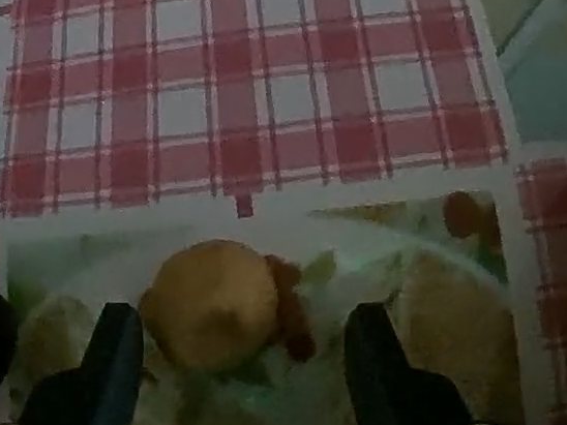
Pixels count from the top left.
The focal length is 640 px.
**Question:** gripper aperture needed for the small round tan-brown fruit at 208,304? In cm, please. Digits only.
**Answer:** 2.6

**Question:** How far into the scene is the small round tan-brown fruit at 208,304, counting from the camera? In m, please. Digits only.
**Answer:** 0.116

